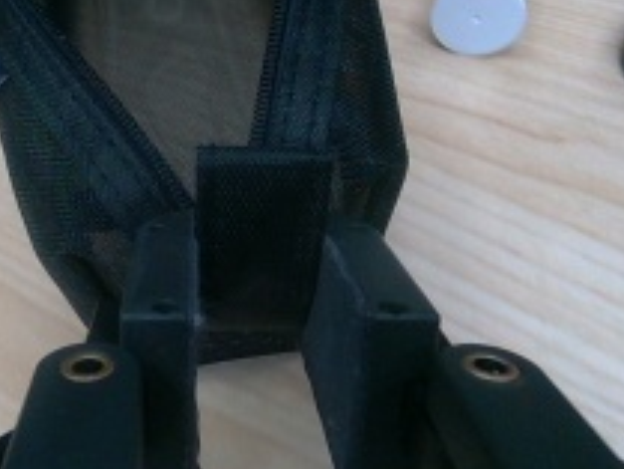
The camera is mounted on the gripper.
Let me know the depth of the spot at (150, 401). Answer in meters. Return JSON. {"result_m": 0.075}
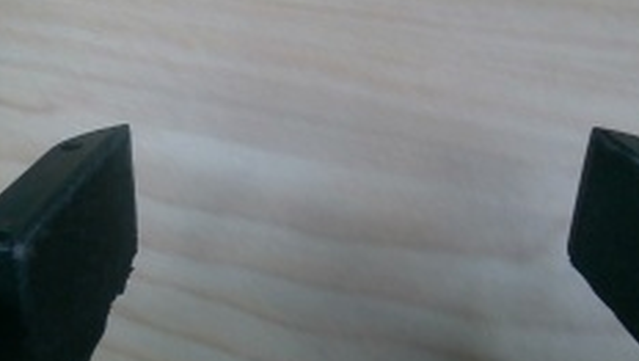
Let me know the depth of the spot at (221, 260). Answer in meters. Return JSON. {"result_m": 0.140}
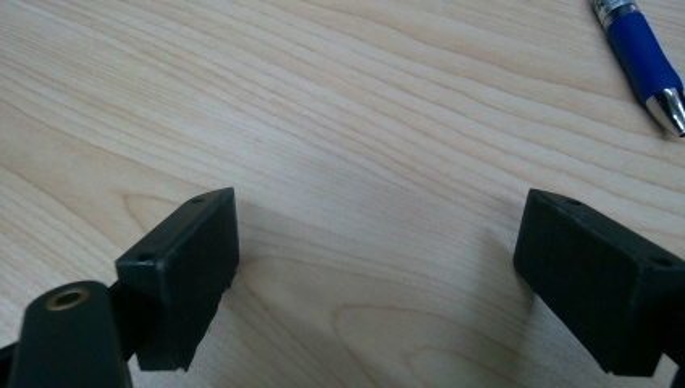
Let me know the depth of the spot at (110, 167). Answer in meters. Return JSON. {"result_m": 0.117}
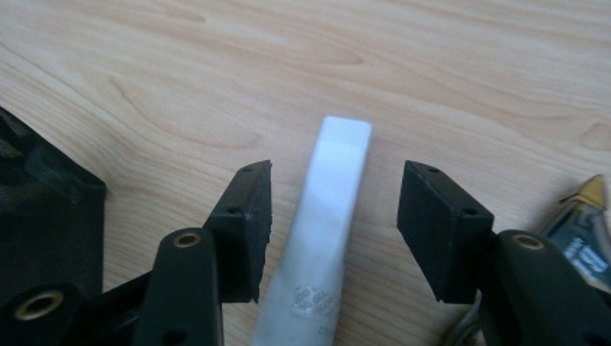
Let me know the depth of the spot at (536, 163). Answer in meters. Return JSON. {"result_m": 0.126}
